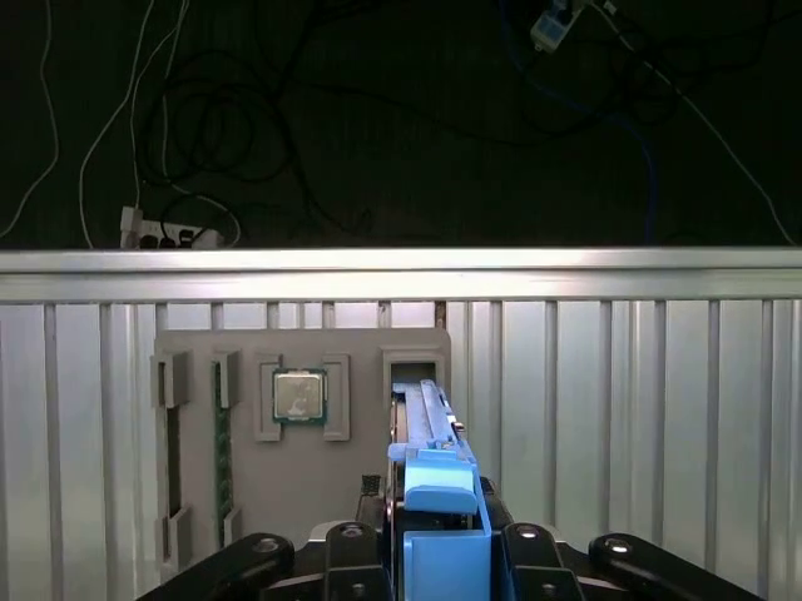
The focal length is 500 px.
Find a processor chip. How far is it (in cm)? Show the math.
Pixel: (298, 388)
Endpoints: (298, 371), (298, 421)
Size in the image = 421 − 371 = 50 px
True size ≈ 3.4 cm
Distance from the camera = focal length × true size ÷ size in the image = 500 × 3.4 ÷ 50 = 34.0 cm
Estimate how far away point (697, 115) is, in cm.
119.5
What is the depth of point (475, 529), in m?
0.124
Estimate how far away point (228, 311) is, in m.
0.353
